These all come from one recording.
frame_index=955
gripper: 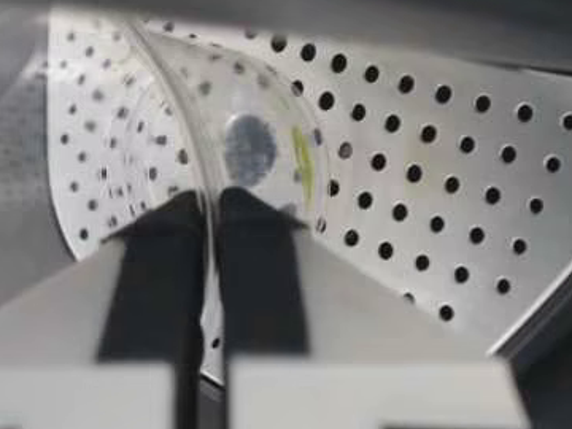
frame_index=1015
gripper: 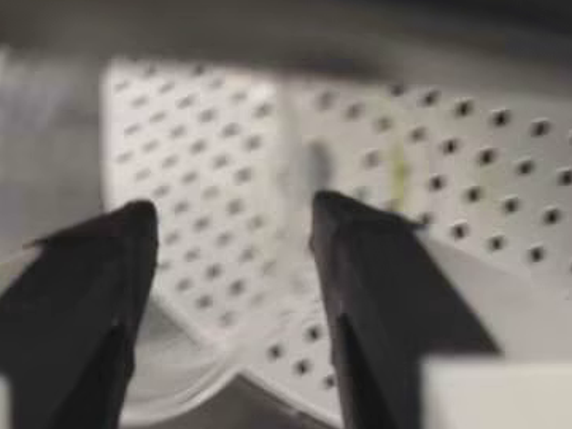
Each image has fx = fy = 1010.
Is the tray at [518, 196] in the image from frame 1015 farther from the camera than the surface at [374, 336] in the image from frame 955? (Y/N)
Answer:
Y.
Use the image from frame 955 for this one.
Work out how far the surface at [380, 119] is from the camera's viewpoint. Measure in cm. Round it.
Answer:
22
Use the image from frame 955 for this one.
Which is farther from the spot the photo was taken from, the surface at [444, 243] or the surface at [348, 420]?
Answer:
surface at [444, 243]
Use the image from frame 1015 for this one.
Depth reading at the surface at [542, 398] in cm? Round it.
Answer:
6
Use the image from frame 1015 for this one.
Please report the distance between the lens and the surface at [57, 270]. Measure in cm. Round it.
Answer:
9
